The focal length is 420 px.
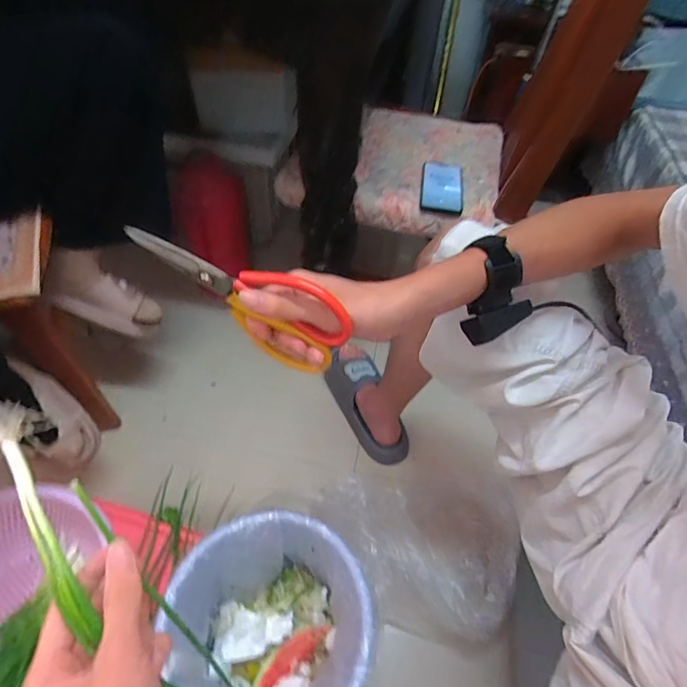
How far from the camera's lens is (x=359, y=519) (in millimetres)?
672

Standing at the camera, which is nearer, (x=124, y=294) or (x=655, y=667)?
(x=655, y=667)

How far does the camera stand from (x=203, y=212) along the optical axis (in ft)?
3.856

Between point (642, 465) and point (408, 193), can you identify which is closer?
point (642, 465)

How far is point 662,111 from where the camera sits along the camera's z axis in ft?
3.907

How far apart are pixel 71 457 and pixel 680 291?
0.851m

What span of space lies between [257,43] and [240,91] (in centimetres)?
38.5

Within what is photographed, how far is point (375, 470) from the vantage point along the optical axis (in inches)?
36.32

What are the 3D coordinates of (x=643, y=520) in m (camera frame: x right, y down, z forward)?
(0.312, 0.184, 0.438)

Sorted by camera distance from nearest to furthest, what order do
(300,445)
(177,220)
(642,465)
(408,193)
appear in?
(642,465) < (408,193) < (300,445) < (177,220)

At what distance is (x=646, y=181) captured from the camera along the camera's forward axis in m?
1.064

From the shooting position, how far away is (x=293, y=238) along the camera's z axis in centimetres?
141.8

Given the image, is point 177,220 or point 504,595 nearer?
point 504,595

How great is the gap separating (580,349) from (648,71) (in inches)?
43.53

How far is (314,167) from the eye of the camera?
0.707 meters

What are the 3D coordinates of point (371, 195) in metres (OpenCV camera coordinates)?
(0.052, -0.276, 0.790)

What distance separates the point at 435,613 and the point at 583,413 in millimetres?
438

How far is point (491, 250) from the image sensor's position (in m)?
0.387

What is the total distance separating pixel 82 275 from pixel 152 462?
0.399 metres

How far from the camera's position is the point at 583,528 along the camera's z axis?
18.78 inches

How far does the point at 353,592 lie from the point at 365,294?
410 mm

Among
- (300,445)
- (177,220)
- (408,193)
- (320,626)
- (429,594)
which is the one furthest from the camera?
(177,220)

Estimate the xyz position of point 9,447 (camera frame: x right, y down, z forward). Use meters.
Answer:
(-0.230, 0.072, 0.291)
